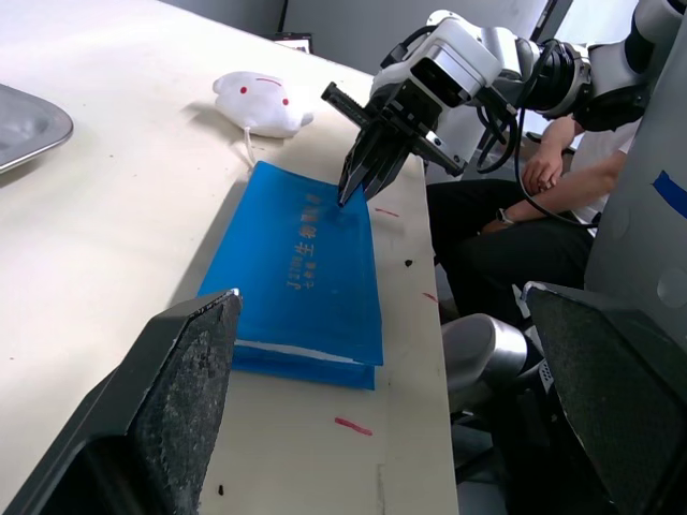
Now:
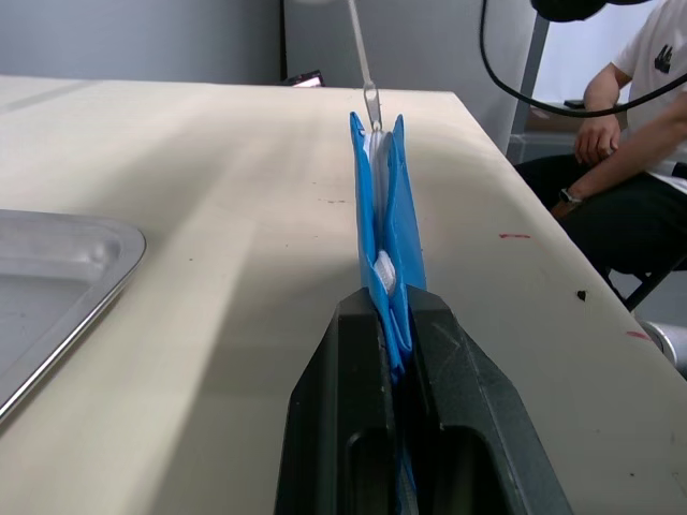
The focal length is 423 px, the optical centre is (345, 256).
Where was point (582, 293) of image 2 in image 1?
[409, 262]
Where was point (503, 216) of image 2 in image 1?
[389, 196]
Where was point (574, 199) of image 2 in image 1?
[508, 219]
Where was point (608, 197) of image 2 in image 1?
[533, 226]
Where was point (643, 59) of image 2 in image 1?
hidden
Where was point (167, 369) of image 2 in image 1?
[61, 225]
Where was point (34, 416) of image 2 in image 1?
out of view
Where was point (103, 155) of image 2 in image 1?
[64, 48]
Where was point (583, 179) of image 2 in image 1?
[519, 205]
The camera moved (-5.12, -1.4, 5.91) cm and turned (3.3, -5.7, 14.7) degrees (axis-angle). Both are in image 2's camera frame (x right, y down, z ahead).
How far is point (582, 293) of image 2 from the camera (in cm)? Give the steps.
In image 1: (409, 262)
Lens distortion: small
With the camera's turn undone = (409, 262) rotated by (-3.3, 5.7, -14.7) degrees = (455, 264)
Parallax in x = 455 - 582 = -127 px
Pixels from centre = 455 - 345 = 110 px
Depth = (focal length · move right - pixels from centre · move ahead) / parallax = (423 · (-5.12) - 110 · 5.91) / (-127) = (-2165.76 - 650.1) / (-127) = -2815.86 / (-127) = 22.2 cm
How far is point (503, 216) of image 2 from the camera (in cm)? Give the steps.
In image 1: (389, 196)
Lens distortion: small
With the camera's turn undone = (389, 196) rotated by (-3.3, 5.7, -14.7) degrees = (417, 205)
Parallax in x = 417 - 503 = -86 px
Pixels from centre = 417 - 345 = 72 px
Depth = (focal length · move right - pixels from centre · move ahead) / parallax = (423 · (-5.12) - 72 · 5.91) / (-86) = (-2165.76 - 425.52) / (-86) = -2591.28 / (-86) = 30.1 cm
